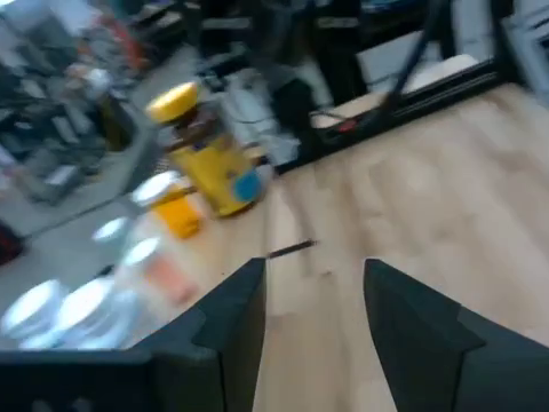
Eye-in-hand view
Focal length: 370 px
camera to the point at [496, 69] distance pls Answer: 2.0 feet
distance from camera to the yellow-capped bottle at [204, 172]? Answer: 1.2 feet
How far is the yellow-capped bottle at [204, 172] located from the point at [296, 40]? Answer: 0.6 feet
How far does the point at [68, 49] lie from the point of view of this shot? Answer: 13.7 feet
